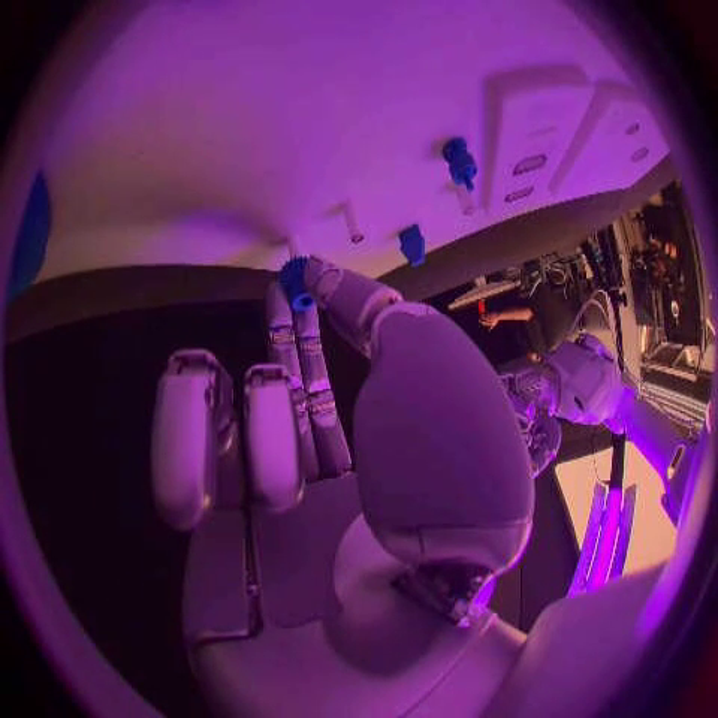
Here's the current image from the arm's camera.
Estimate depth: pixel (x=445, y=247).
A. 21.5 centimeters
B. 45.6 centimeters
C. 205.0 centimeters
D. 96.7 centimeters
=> A
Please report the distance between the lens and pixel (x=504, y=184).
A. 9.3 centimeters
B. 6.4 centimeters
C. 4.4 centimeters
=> A
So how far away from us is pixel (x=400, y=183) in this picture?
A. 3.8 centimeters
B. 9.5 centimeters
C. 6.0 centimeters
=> B
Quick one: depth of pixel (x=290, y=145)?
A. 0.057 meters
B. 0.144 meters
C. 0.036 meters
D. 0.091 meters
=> A
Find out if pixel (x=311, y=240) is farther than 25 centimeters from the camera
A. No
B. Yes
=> A
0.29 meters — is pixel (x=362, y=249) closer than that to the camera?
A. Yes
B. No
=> A
